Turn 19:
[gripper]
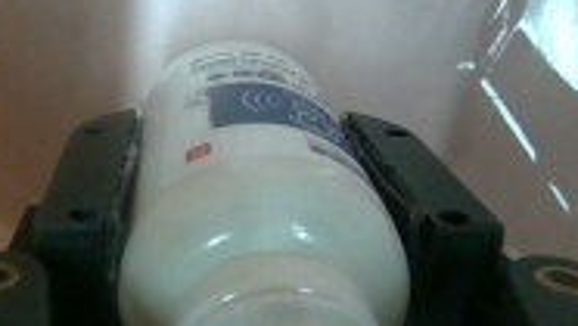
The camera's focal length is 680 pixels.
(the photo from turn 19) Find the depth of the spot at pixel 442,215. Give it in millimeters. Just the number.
82
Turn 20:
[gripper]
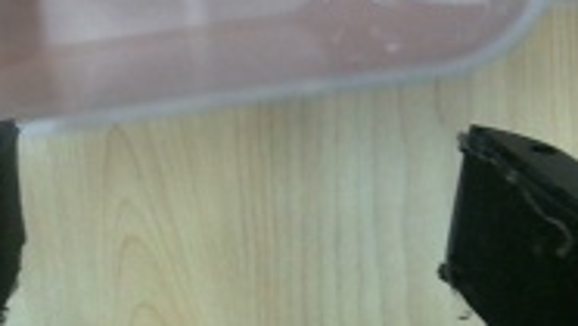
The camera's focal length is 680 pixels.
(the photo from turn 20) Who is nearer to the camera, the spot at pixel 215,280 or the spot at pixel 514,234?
spot at pixel 514,234
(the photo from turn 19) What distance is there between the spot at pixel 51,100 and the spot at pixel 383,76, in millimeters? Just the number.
60
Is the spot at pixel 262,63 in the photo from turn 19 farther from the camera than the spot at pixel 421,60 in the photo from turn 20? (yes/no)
no
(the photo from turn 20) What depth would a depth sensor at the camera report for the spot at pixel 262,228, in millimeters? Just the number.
277
